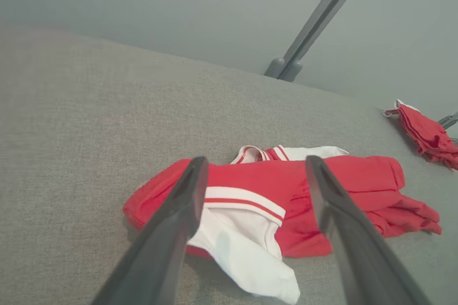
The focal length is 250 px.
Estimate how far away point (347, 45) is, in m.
0.760
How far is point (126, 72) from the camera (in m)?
0.309
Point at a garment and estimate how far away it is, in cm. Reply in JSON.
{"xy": [438, 149], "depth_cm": 48.2}
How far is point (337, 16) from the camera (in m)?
0.665
